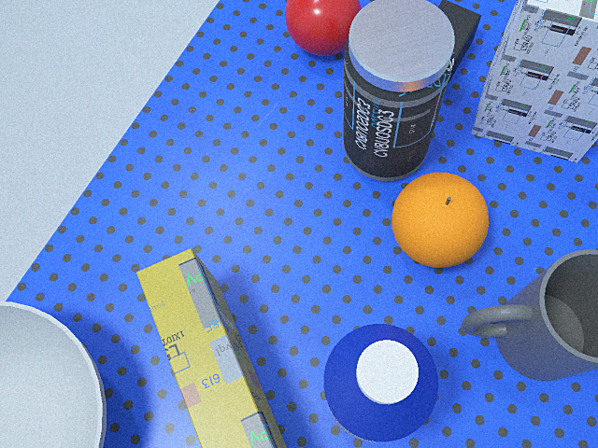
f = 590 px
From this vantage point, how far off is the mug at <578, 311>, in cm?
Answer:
The depth is 44.4 cm.
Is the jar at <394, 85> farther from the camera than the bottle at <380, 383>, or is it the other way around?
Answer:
The jar is farther.
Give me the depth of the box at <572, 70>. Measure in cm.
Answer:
Roughly 39.8 cm from the viewpoint.
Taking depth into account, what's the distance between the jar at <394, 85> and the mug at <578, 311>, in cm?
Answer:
About 23.2 cm apart.
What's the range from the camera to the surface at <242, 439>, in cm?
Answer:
The camera is 35.7 cm from the surface at <242, 439>.
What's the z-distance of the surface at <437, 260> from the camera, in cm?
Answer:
Roughly 43.4 cm from the viewpoint.
